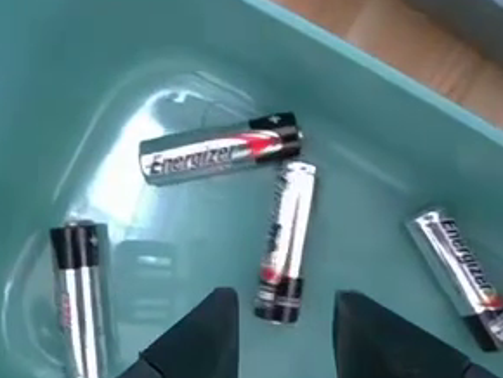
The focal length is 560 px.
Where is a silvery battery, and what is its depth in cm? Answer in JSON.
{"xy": [77, 240], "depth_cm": 17.0}
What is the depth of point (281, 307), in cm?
17.2
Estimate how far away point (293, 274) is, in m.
0.172
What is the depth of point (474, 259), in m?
0.172
